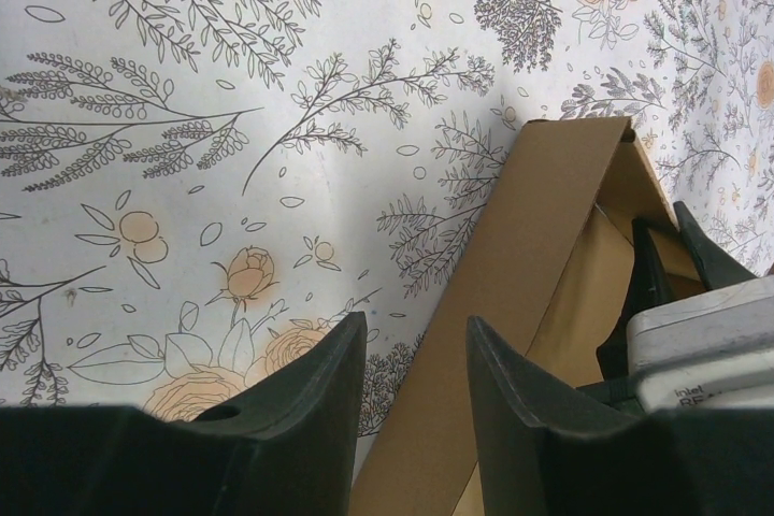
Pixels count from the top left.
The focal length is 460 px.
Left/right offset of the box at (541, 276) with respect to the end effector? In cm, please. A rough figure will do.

Right: 5 centimeters

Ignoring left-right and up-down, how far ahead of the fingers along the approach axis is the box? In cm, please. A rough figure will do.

Roughly 4 centimeters

